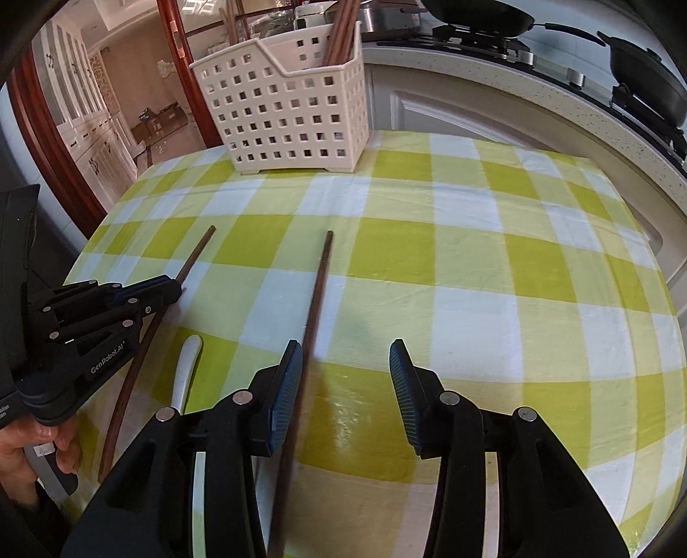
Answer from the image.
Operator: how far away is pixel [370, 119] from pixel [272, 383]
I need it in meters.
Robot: 0.684
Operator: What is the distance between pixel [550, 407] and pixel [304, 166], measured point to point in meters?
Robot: 0.283
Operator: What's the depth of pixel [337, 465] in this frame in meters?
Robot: 0.108
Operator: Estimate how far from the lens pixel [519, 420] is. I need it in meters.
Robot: 0.061
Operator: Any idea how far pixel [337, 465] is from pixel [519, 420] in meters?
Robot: 0.088
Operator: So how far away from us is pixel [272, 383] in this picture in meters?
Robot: 0.085
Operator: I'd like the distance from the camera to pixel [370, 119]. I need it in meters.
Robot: 0.585
